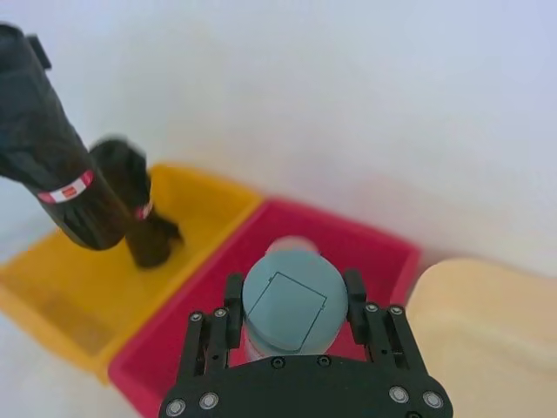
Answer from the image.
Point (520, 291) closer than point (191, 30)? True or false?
true

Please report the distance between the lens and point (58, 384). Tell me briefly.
The depth of point (58, 384) is 32.1cm.

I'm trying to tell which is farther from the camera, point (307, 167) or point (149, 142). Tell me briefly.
Of the pair point (307, 167) and point (149, 142), the one farther out is point (149, 142).

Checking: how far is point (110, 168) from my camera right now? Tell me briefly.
The distance from the camera to point (110, 168) is 31.9cm.

